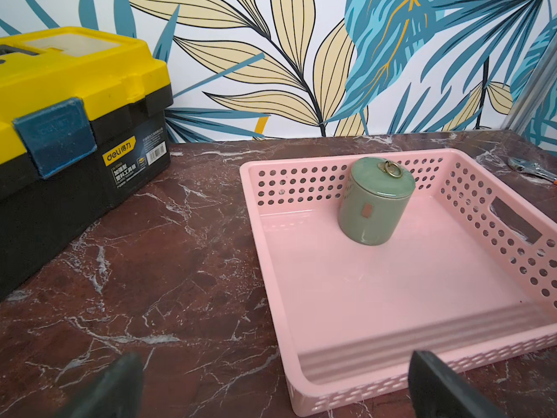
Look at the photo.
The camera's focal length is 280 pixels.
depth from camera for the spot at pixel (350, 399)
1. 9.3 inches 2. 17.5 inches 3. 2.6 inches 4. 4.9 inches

1

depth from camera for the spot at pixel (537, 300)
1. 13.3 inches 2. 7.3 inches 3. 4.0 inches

1

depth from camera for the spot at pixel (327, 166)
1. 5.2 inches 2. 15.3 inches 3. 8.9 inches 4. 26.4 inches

2

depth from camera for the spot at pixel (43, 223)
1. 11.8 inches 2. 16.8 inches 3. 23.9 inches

1

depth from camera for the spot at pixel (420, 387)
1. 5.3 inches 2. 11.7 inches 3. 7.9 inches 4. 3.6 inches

4

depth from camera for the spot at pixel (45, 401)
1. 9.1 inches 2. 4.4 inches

1

